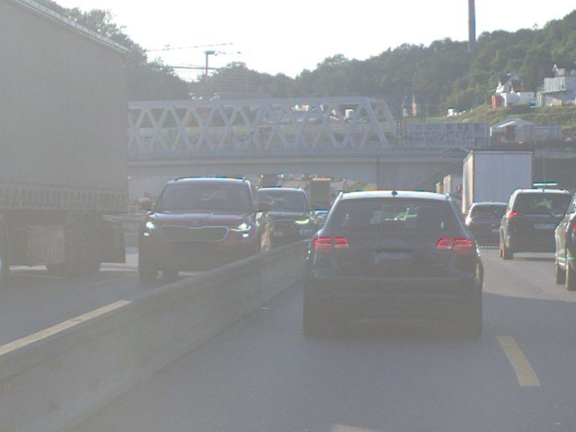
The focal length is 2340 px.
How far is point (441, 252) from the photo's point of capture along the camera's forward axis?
827 inches

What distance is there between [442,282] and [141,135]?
21.0 meters

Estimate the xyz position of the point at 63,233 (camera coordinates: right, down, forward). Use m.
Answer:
(-3.27, 0.25, 34.48)

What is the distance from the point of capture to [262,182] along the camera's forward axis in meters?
38.4

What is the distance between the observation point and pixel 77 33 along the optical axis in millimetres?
35296

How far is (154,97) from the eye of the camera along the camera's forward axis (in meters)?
43.1

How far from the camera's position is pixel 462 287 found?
21.0 m

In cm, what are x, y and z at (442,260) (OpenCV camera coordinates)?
(137, 39, 2076)

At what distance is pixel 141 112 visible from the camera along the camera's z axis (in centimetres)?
4133

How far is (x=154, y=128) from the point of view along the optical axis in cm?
4321

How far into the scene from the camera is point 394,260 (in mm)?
21144

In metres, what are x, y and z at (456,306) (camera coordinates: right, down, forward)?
(1.51, 0.81, 20.98)

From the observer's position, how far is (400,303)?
2093 cm
